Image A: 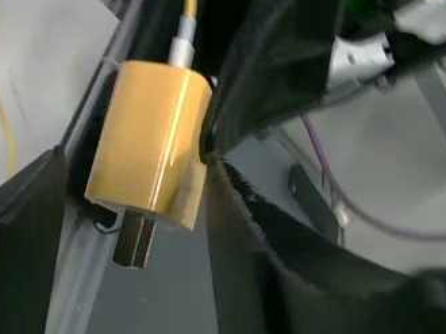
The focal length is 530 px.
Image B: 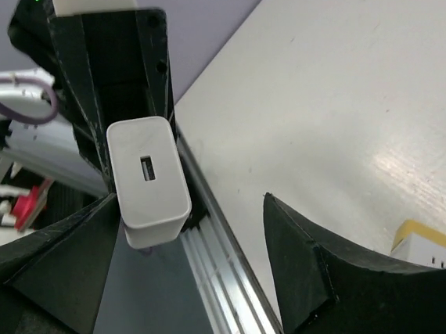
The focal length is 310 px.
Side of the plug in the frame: left.
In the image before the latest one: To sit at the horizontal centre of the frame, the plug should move right.
